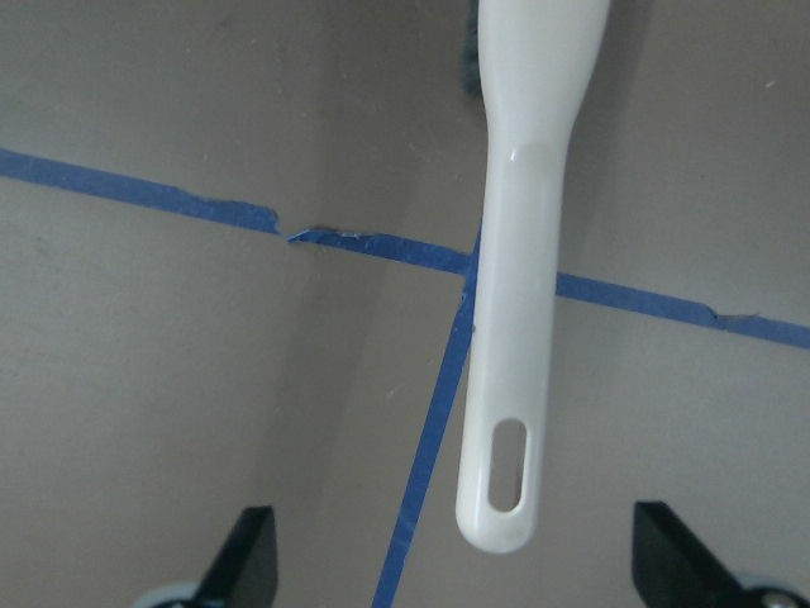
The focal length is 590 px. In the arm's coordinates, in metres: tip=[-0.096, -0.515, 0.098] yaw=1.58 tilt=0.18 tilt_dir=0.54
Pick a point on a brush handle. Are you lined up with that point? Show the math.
Brush handle: at (538, 44)
Going straight down, the gripper lands at: (415, 381)
Offset right in the image ≈ 0.032 m
Offset up in the image ≈ 0.126 m
Image right, in the arm's axes = (cos(yaw), sin(yaw)) = (cos(1.58), sin(1.58)) = (-0.009, 1.000)
Image up, in the arm's axes = (-sin(yaw), cos(yaw)) = (-1.000, -0.009)
Move = offset right × image right + offset up × image up = 0.032 × (-0.009, 1.000) + 0.126 × (-1.000, -0.009) = (-0.126, 0.031) m
New position = tip + move = (-0.096, -0.515) + (-0.126, 0.031) = (-0.222, -0.484) m
Length of the move = √((-0.126)² + 0.031²) = 0.130 m
Lined up (within 0.02 m)? 0.130 ≥ 0.02, so no
